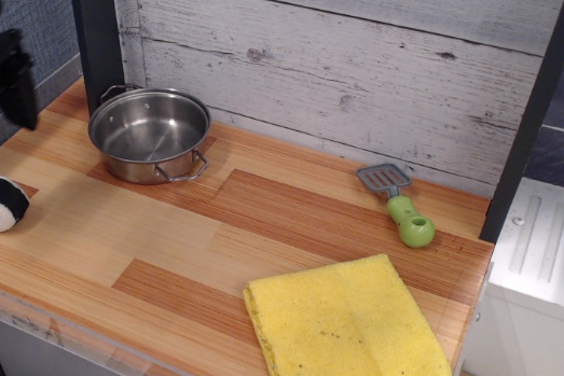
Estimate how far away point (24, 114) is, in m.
0.465
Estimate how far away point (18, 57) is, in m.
0.447
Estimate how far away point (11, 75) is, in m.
0.439
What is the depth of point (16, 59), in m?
0.441
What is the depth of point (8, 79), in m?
0.440
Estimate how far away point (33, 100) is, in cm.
46.0
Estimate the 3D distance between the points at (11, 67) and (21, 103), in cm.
2.8
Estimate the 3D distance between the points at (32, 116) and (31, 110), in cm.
0.6
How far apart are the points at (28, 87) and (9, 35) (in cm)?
3.6
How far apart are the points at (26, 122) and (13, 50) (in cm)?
5.3
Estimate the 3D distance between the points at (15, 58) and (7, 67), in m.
0.008
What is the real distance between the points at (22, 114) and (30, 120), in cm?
0.7
